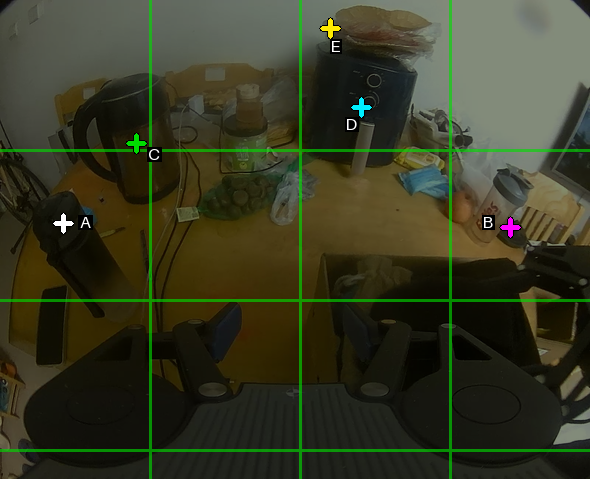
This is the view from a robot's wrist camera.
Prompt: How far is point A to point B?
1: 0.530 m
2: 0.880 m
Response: 2

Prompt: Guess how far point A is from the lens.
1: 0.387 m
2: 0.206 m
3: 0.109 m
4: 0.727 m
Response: 2

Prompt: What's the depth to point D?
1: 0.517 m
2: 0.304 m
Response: 1

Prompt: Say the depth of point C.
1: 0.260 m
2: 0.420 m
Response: 2

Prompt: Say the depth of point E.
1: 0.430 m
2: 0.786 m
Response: 1

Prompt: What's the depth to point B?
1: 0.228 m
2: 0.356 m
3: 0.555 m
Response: 3

